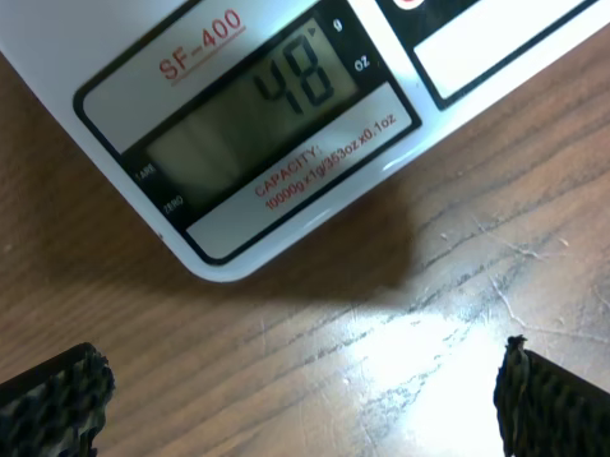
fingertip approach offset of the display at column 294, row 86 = 1.4 inches.
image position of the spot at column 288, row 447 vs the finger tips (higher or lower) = Lower.
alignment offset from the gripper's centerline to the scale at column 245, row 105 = Left: 0.5 inches; up: 2.1 inches.
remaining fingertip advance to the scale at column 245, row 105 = 1.3 inches.
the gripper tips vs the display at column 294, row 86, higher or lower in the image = Lower.
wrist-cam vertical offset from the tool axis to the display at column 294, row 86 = Up: 2.3 inches.
